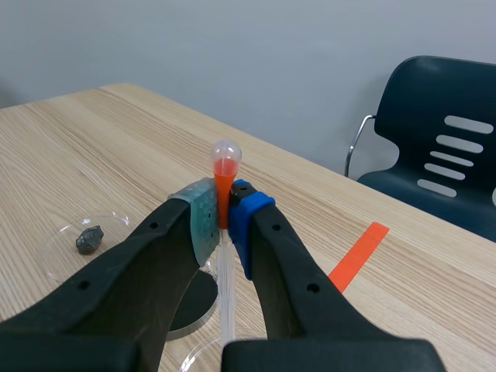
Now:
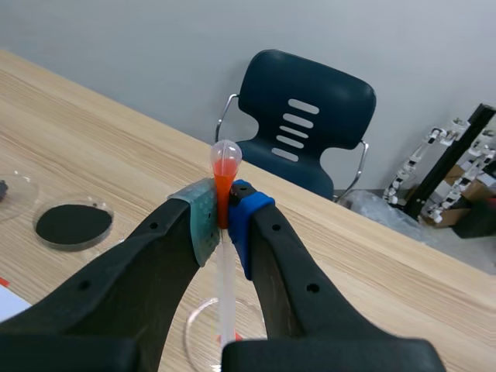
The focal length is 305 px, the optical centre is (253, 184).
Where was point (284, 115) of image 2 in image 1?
[438, 138]
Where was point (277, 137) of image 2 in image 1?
[426, 166]
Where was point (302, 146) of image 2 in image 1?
[463, 176]
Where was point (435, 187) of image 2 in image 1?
out of view
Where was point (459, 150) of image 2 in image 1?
out of view
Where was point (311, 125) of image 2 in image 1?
[479, 150]
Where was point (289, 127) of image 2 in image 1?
[444, 153]
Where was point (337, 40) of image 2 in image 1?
out of view
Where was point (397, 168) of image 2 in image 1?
out of view
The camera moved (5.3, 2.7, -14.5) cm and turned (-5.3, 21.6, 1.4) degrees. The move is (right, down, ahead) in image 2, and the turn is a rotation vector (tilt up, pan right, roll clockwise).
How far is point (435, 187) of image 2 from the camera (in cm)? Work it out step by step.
In image 1: out of view, so can't triangulate
Depth by eye ≈ 155.7 cm
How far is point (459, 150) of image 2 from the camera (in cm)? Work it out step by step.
In image 1: out of view, so can't triangulate
Depth by eye ≈ 141.5 cm
